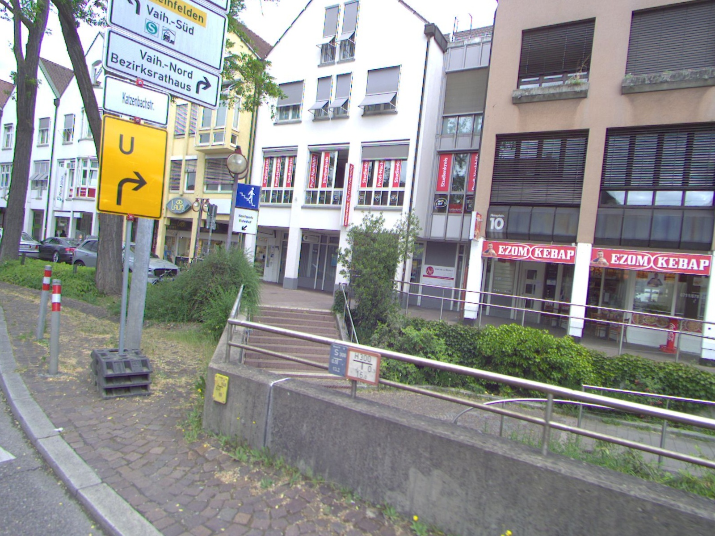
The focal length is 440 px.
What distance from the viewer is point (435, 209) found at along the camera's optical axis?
19.9 metres

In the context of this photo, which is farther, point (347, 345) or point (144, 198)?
point (347, 345)

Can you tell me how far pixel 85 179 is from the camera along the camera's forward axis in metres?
32.5

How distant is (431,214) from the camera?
783 inches

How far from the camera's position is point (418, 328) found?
13372 millimetres

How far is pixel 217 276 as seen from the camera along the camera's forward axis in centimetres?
818

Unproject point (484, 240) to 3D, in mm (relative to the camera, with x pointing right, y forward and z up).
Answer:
(4291, 14896, 874)

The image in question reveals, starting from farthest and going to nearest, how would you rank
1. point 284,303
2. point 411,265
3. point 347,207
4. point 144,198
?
point 347,207 > point 411,265 > point 284,303 > point 144,198

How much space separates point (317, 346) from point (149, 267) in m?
8.01

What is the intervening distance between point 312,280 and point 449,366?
13.8m

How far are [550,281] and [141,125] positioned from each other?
57.2 feet

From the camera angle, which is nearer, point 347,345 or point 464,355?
point 464,355

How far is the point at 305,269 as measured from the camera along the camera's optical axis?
2589cm

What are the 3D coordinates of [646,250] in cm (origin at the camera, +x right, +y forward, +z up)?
(894, 1348, 51)

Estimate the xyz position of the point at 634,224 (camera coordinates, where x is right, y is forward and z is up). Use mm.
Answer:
(8060, 12703, 1214)

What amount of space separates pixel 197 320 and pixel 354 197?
44.6ft

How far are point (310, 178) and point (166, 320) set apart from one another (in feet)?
51.6

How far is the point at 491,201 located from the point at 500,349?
5.49 metres

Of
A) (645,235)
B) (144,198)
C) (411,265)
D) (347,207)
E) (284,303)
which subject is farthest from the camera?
(347,207)

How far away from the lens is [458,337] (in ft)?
41.7

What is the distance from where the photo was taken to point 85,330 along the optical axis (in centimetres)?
702

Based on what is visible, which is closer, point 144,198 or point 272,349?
point 144,198

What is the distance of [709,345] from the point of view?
37.9 feet
